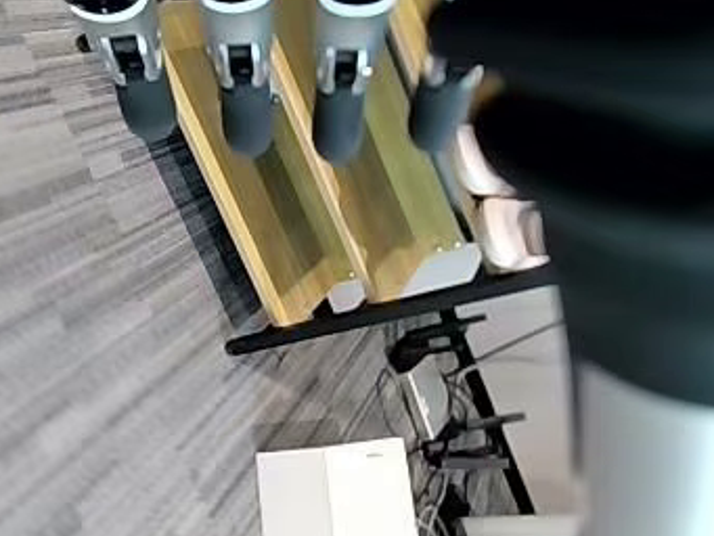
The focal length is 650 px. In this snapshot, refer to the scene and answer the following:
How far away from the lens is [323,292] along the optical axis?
3.895 feet

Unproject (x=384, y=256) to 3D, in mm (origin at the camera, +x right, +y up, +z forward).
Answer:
(44, 17, 1025)

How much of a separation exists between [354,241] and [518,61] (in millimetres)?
895

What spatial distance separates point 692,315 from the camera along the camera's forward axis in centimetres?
6.6

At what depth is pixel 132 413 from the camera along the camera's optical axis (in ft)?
2.980

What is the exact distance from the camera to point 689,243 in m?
0.062

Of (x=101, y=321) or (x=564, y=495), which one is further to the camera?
(x=564, y=495)

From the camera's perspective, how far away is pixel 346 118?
0.165m

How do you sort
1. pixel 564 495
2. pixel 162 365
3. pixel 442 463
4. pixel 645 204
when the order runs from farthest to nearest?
pixel 564 495 → pixel 442 463 → pixel 162 365 → pixel 645 204

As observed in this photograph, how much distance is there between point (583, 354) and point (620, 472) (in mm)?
14

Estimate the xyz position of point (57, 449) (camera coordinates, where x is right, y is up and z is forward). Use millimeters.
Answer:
(-357, -216, 800)

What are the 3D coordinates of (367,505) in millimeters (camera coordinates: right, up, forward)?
(18, -393, 1101)

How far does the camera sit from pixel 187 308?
104.1 cm

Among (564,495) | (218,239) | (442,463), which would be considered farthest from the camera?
(564,495)

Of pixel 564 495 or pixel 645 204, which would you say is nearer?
pixel 645 204

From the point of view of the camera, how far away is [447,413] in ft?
5.654

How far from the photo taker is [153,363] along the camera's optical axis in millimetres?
957

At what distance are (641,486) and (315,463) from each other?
1015 millimetres

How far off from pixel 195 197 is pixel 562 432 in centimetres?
134.0

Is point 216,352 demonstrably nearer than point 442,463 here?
Yes

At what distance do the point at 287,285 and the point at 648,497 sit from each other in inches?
41.18

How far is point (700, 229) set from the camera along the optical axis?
6.1cm
